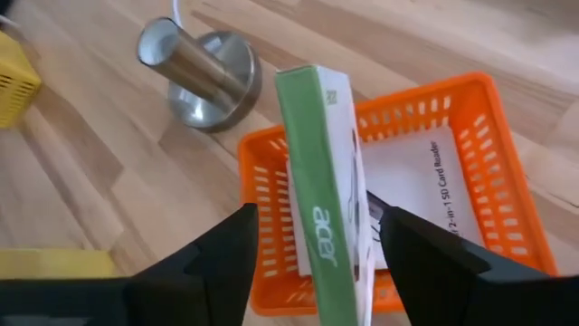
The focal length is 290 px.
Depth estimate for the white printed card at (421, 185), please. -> 18.9 cm
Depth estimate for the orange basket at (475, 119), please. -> 16.3 cm
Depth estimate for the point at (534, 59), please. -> 19.7 cm
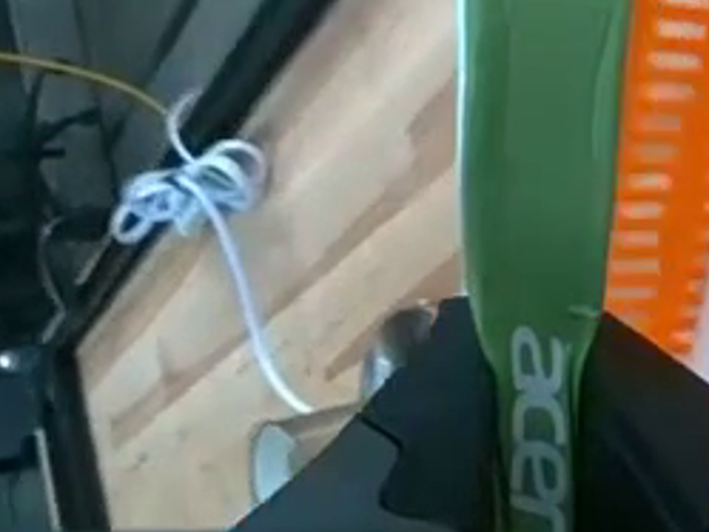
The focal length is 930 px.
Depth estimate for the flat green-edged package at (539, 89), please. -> 7.9 cm
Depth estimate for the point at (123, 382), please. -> 70.3 cm
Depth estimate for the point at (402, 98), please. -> 36.0 cm
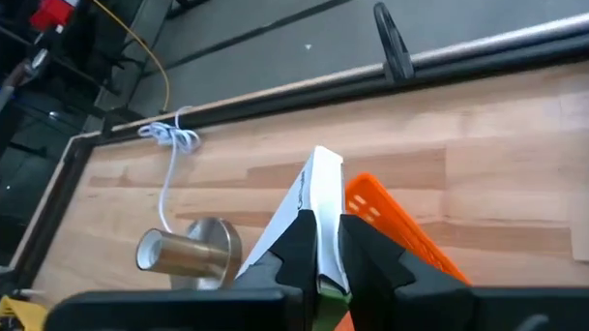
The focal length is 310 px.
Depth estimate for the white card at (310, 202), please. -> 11.7 cm
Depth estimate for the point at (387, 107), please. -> 30.8 cm
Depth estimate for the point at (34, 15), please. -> 202.5 cm
